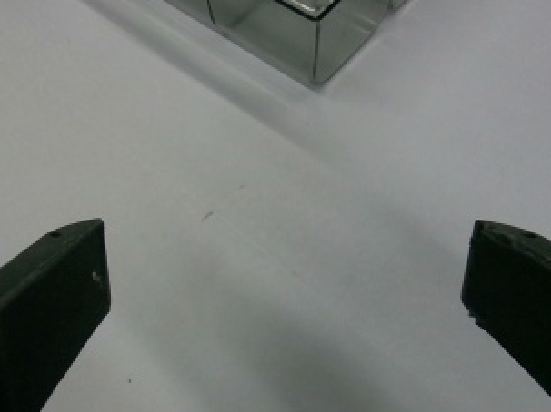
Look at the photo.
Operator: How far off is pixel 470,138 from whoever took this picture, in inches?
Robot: Maybe 6.9 inches.
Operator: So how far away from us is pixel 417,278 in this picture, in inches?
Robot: Somewhere near 5.9 inches.
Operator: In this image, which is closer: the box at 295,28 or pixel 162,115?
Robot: The box at 295,28 is the nearer one.
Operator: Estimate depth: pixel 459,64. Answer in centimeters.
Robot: Somewhere near 19.1 centimeters.
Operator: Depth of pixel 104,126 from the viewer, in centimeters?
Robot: Somewhere near 18.4 centimeters.
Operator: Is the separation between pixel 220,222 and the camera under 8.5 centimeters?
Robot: nope
